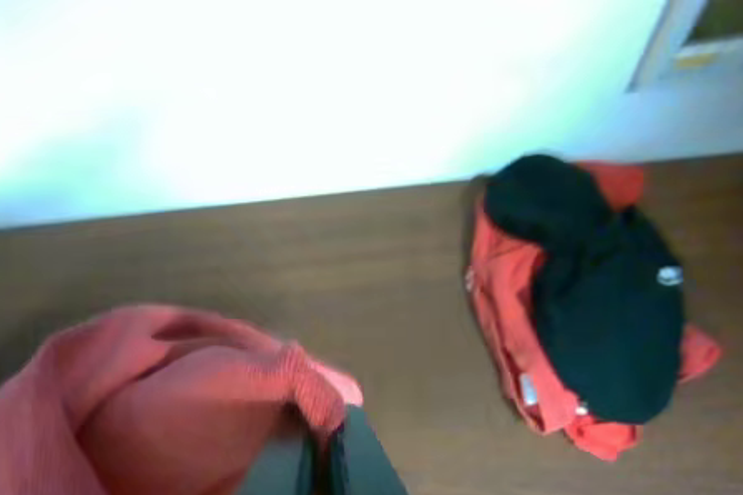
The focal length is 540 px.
### Depth of the black garment at [607, 284] from the viewer in cm?
Approx. 56.4 centimetres.

### In this picture, how far from the camera is the red cloth at [507, 258] in cm?
Approx. 63.0 centimetres.

### How distant is the red cloth at [507, 258] from the black garment at [607, 284] in cm?
Approx. 11.0 centimetres.

### Before I go further, how long is the black garment at [607, 284] in cm?
Approx. 33.4 centimetres.

